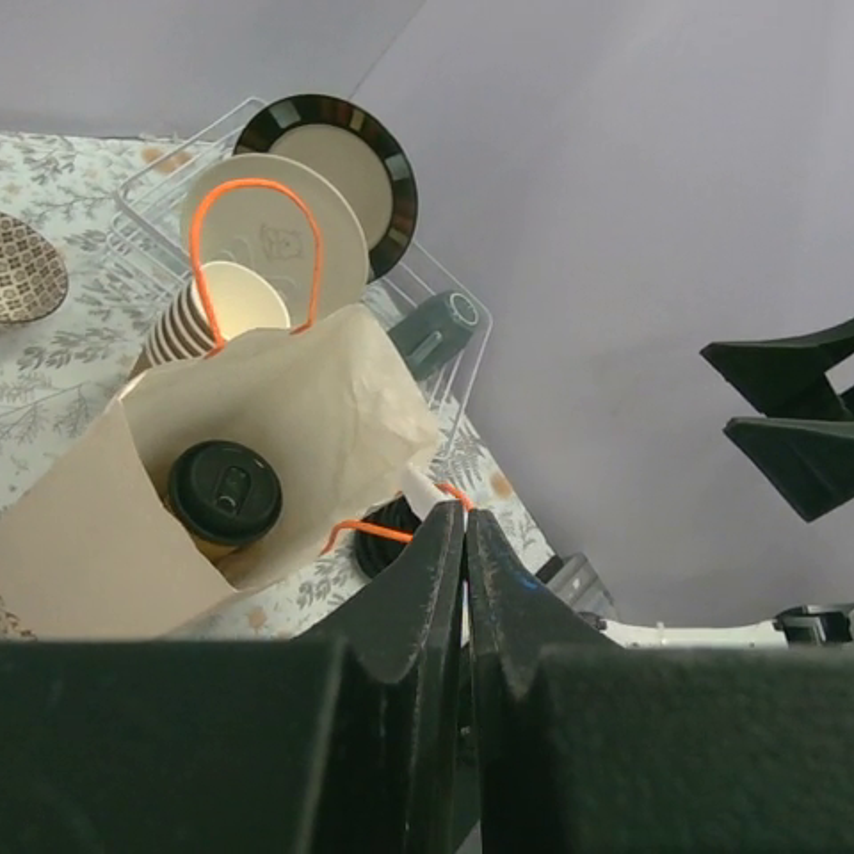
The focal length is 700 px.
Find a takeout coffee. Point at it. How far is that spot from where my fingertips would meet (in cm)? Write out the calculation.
Where the fingertips would meet: at (463, 518), depth ≈ 14.9 cm
Takeout coffee: at (225, 491), depth ≈ 52.6 cm
Forward = object depth − fingertip depth = 52.6 − 14.9 = 37.7 cm
Right of the fingertips ≈ -18.3 cm
Down from the fingertips ≈ 2.6 cm
Straight-line distance = √(forward² + right² + down²) = √(37.7² + (-18.3)² + 2.6²) = 42.0 cm
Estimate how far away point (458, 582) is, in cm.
9.8
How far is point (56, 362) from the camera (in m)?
0.61
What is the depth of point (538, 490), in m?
1.03
